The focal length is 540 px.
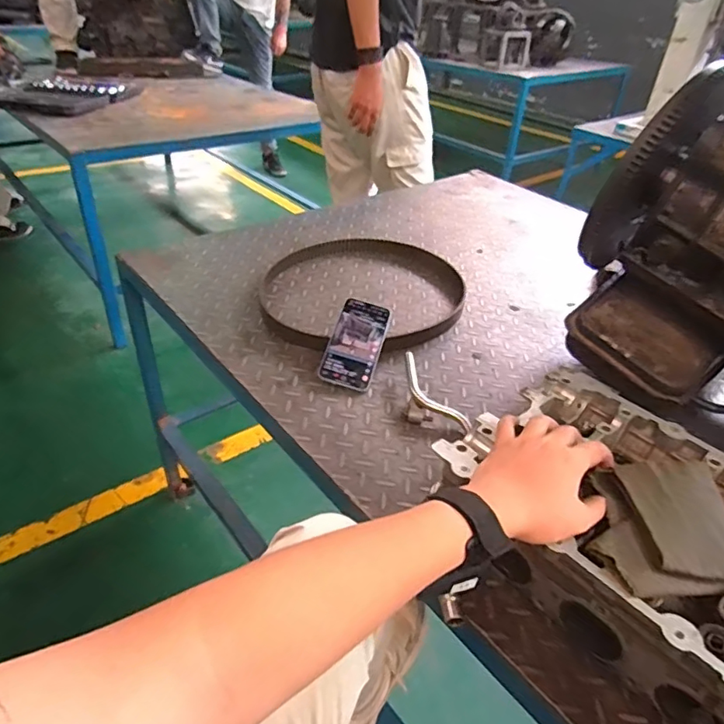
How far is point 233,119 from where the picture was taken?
76.03 inches

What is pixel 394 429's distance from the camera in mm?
711

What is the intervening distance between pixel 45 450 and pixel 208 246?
837 mm

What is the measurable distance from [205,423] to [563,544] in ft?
3.995

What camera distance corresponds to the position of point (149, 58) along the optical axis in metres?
2.184

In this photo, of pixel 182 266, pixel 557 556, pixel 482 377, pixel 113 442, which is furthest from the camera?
pixel 113 442

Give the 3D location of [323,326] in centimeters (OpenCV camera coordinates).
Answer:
(-6.3, -5.8, 87.5)

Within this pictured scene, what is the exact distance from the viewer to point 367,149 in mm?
1482

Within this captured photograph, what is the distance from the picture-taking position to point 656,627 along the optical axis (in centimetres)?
38.4

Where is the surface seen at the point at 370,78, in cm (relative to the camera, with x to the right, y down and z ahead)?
(2.0, -63.5, 120.1)

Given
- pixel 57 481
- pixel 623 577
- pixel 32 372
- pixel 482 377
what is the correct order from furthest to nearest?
pixel 32 372 > pixel 57 481 > pixel 482 377 > pixel 623 577

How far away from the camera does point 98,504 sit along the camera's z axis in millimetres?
1331

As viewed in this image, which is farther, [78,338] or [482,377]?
[78,338]

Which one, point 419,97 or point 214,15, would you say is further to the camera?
point 214,15

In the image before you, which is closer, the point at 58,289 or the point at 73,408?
the point at 73,408

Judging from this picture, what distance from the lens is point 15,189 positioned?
2.328 m

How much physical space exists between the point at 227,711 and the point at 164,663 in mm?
44

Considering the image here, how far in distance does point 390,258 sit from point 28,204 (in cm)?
206.6

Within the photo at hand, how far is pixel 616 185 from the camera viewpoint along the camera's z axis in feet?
2.287

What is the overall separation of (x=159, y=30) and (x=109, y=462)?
1.767 metres

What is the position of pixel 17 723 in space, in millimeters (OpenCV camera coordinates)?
(-138, 145, 214)

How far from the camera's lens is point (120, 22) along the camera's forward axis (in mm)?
2091

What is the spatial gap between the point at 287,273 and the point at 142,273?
0.848 ft
